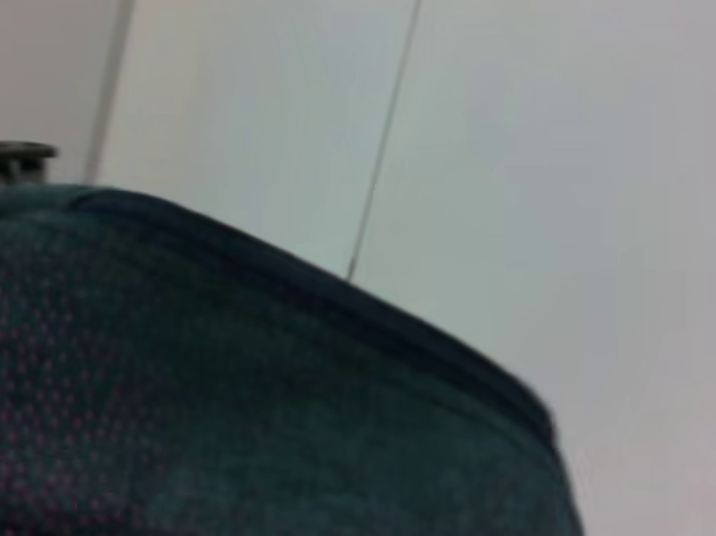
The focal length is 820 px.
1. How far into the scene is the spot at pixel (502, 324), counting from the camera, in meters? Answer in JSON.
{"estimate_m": 0.556}
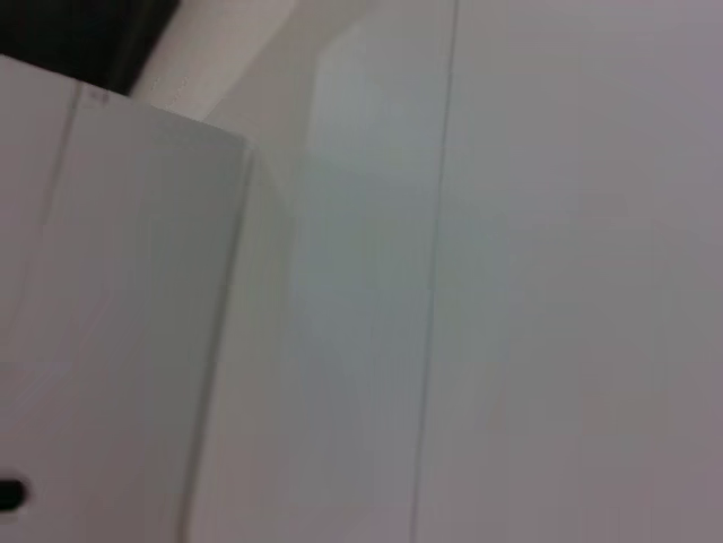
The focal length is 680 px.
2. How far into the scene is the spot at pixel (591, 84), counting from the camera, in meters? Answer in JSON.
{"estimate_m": 0.630}
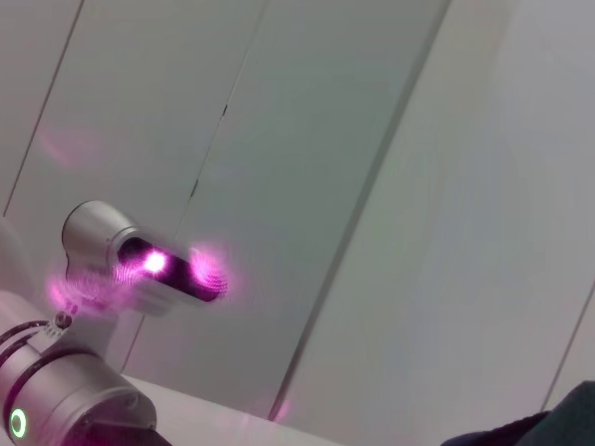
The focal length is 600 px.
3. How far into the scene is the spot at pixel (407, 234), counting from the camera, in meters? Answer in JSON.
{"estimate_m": 1.115}
